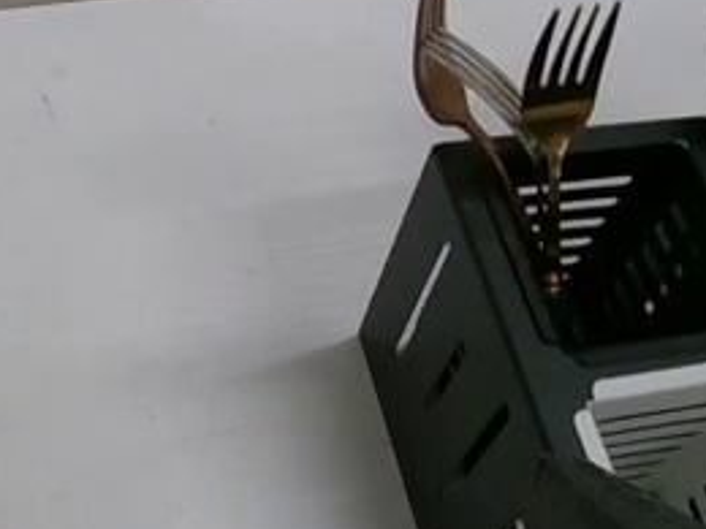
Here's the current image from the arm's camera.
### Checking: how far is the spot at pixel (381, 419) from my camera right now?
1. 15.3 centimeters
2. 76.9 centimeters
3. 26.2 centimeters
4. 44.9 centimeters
4.

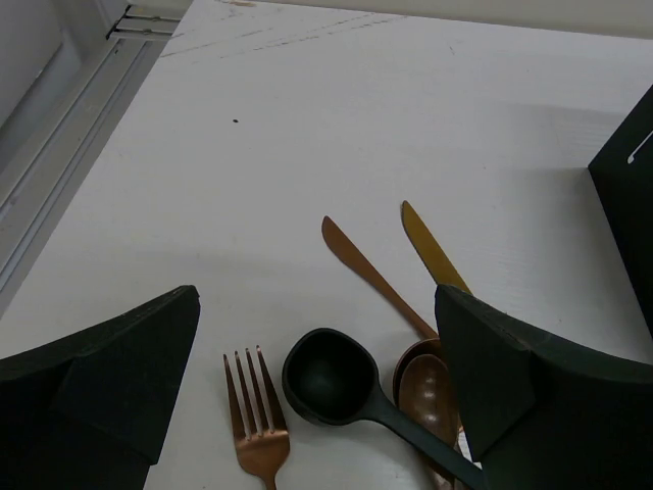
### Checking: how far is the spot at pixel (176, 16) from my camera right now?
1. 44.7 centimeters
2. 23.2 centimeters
1.

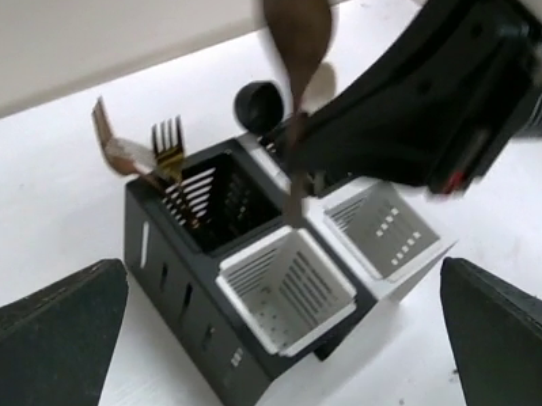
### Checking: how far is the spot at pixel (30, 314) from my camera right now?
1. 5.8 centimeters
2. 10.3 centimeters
2.

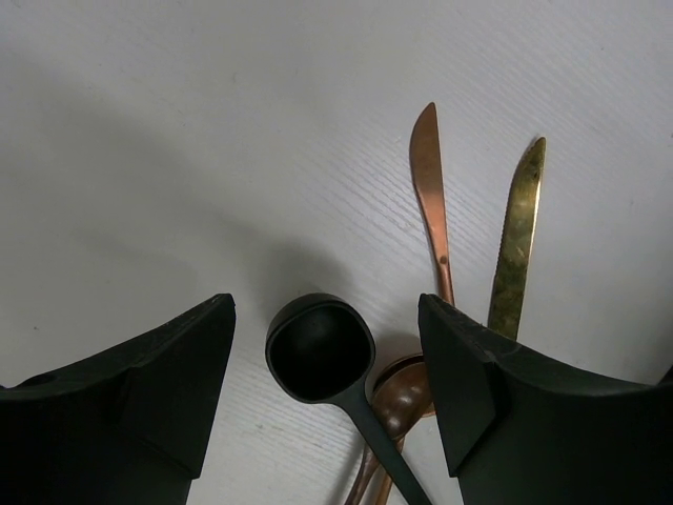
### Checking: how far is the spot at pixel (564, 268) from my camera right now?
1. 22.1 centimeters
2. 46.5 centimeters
1.

